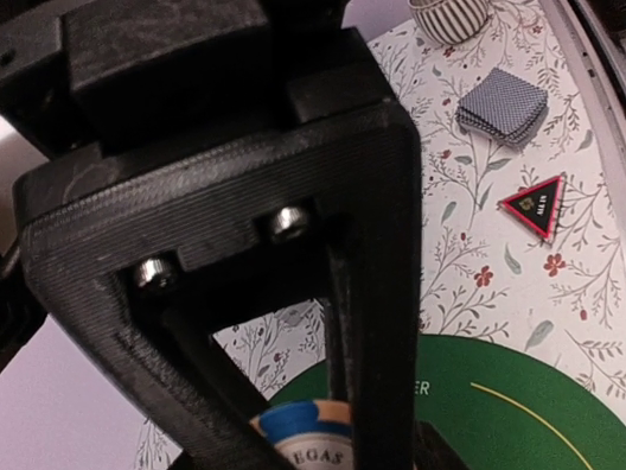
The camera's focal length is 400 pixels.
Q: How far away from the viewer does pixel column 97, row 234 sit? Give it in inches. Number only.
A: 2.0
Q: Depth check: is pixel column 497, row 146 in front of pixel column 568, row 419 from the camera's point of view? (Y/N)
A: N
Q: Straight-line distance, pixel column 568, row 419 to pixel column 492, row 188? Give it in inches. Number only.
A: 8.5
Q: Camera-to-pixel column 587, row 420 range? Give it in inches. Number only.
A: 8.2
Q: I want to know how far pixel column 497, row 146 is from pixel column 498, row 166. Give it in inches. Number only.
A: 1.0
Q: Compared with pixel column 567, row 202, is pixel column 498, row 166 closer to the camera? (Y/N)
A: N
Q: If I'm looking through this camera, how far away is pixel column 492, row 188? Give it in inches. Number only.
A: 13.9
